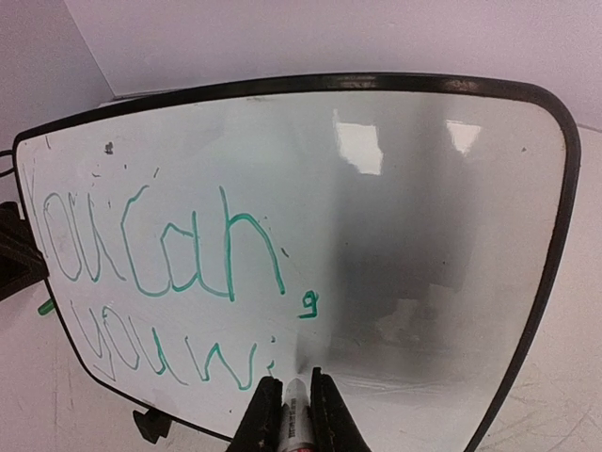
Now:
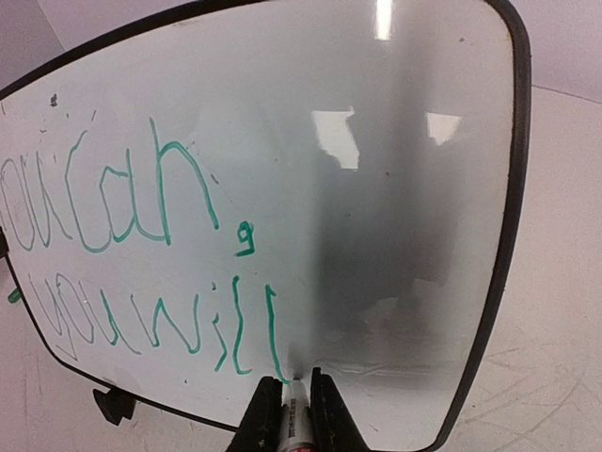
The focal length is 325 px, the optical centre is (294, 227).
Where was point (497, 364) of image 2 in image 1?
[512, 398]
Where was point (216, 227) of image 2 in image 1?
[282, 292]
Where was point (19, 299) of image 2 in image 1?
[51, 313]
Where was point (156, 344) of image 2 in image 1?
[206, 379]
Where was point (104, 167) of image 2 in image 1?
[167, 223]
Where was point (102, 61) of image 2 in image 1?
[166, 121]
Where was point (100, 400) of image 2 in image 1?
[139, 421]
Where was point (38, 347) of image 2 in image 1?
[69, 361]
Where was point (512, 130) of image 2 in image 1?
[553, 229]
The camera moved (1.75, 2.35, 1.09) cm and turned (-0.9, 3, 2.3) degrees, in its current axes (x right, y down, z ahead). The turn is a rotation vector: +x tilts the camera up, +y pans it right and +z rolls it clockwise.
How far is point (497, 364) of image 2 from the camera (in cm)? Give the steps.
Match in image 1: (512, 398)
Lens distortion: too large to triangulate
Depth ≈ 18.1 cm
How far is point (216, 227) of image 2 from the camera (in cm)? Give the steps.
Match in image 1: (282, 292)
Lens distortion: small
Without the rotation = (282, 292) rotated by (0.9, -3, -2.3) degrees = (267, 288)
Parallax in y = 288 - 227 = 61 px
Pixels from centre = 288 - 227 = 61 px
Depth = (focal length · move down - pixels from centre · move ahead) / parallax = (325 · 2.35 - 61 · 1.09) / 61 = (763.75 - 66.49) / 61 = 697.26 / 61 = 11.4 cm
